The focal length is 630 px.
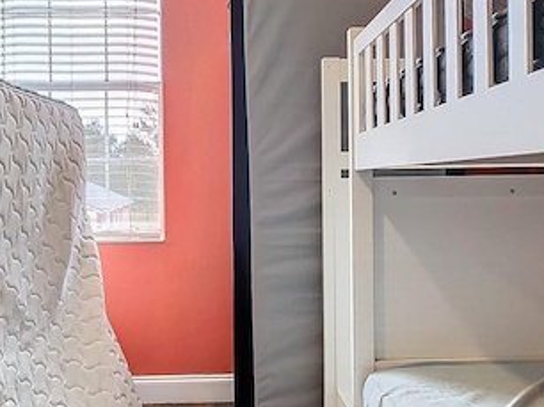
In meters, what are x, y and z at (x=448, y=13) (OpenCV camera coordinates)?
(0.32, -0.35, 1.15)

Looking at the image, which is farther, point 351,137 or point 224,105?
point 224,105

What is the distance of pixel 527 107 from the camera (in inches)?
34.7

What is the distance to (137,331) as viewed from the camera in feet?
9.48

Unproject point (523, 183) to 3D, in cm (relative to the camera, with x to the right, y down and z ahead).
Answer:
(75, -6, 189)

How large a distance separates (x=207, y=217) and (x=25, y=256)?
1318 millimetres

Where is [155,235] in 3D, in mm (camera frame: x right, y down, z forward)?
(-536, 145, 2872)

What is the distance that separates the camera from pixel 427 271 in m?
1.90

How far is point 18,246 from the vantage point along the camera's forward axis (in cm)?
156

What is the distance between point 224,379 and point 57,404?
1352 mm

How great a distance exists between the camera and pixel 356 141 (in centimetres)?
191

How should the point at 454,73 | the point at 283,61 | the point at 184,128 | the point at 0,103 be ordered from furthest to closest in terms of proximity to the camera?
the point at 184,128 > the point at 283,61 > the point at 0,103 > the point at 454,73

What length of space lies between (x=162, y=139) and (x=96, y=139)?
0.30 m

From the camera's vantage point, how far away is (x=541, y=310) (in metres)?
1.92

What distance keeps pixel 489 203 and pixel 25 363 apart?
135cm

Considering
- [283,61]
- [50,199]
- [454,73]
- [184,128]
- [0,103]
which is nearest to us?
[454,73]

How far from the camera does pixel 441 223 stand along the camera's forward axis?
1.89m

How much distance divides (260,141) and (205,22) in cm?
78

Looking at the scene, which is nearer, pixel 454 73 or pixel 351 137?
pixel 454 73

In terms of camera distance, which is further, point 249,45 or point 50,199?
point 249,45

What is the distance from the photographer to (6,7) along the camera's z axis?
2780 millimetres

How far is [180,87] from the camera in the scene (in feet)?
9.35

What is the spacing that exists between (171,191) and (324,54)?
96cm
